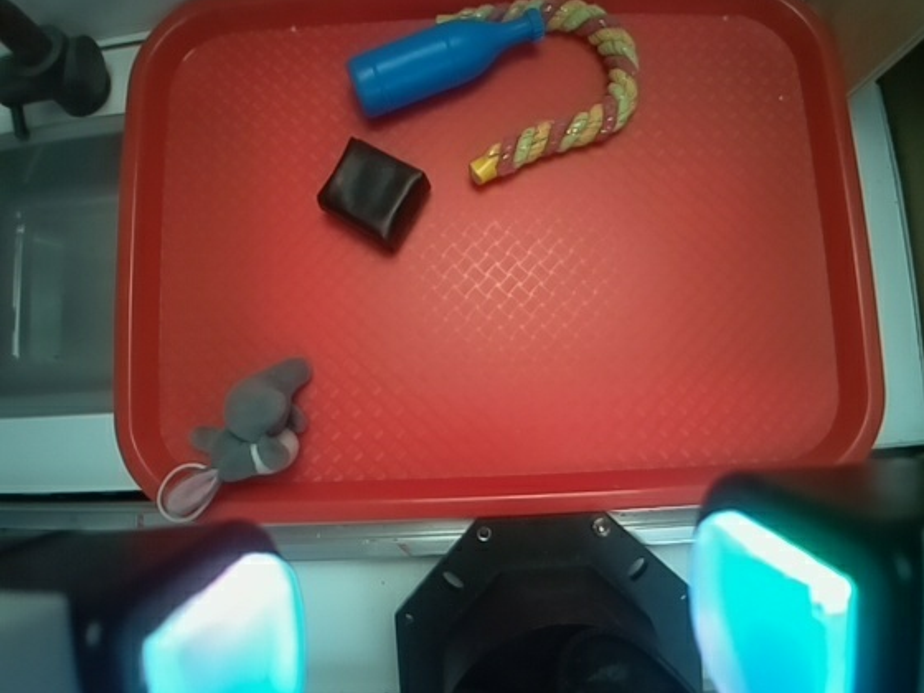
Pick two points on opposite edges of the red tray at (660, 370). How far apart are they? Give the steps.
Real span: about 41.0 cm
Edge pixels: (118, 261), (865, 228)
Apparent span = sqrt((865 - 118)^2 + (261 - 228)^2) = 748 px
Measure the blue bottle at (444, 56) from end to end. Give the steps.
Real span: about 11.1 cm
Edge pixels: (355, 91), (543, 19)
Apparent span = sqrt((543 - 355)^2 + (91 - 19)^2) = 201 px
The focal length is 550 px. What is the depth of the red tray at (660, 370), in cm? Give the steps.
Distance from the camera = focal length * real span / apparent span = 550 * 41.0 / 748 = 30.1 cm
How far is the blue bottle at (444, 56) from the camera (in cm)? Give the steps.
Distance from the camera = focal length * real span / apparent span = 550 * 11.1 / 201 = 30.4 cm
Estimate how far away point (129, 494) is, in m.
0.284
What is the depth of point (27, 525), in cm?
27.8
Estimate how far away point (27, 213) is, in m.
0.294
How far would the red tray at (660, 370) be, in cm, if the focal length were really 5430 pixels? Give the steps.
Distance from the camera = focal length * real span / apparent span = 5430 * 41.0 / 748 = 297.6 cm
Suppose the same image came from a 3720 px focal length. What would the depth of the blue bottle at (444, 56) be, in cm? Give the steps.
Distance from the camera = focal length * real span / apparent span = 3720 * 11.1 / 201 = 205.4 cm
